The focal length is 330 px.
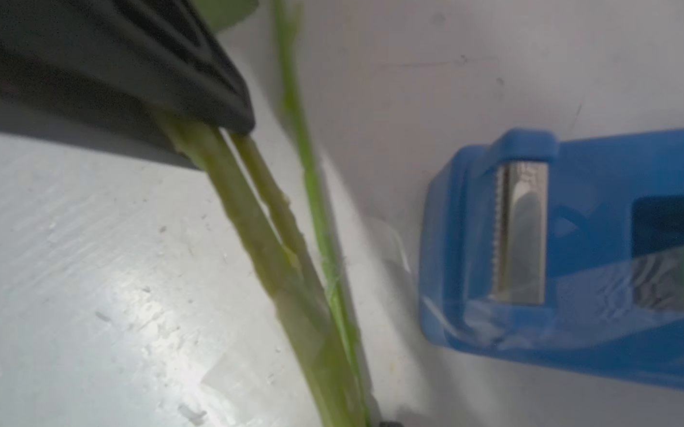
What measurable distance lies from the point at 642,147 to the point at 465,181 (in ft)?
0.128

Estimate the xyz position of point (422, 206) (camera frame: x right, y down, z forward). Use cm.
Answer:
(2.7, -0.2, 10.9)

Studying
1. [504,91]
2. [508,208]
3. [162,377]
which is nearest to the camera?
[508,208]

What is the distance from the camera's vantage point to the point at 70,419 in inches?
3.53

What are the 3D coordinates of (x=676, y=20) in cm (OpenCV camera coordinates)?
(12.2, -6.5, 12.8)

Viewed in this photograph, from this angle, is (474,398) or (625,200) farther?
(474,398)

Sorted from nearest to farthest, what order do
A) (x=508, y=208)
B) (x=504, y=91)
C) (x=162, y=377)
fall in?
(x=508, y=208) → (x=162, y=377) → (x=504, y=91)

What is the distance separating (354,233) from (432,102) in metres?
0.051

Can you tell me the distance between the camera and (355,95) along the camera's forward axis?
0.381 feet

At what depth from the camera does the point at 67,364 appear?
0.093 metres

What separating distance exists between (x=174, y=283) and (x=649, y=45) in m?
0.182

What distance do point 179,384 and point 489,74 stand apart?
141 mm

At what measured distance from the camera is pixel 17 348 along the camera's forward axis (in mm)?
93

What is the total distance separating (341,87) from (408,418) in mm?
103

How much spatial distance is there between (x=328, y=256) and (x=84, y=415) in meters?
0.086

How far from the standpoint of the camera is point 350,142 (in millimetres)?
112

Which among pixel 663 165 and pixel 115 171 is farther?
pixel 115 171

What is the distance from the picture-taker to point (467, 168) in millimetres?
89

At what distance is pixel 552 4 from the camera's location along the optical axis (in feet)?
0.419

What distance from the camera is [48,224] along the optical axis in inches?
4.00

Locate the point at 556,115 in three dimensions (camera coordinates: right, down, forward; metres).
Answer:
(0.074, -0.031, 0.118)

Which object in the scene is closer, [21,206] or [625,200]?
[625,200]

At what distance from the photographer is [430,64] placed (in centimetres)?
12.0
